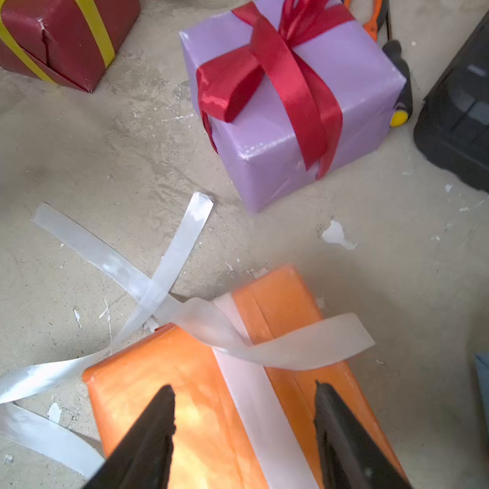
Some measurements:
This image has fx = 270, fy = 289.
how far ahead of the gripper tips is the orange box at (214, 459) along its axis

Roughly 14 mm.

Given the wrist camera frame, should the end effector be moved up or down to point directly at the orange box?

Down.

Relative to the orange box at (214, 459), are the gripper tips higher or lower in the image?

Higher.

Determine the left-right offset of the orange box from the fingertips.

15 mm to the left.

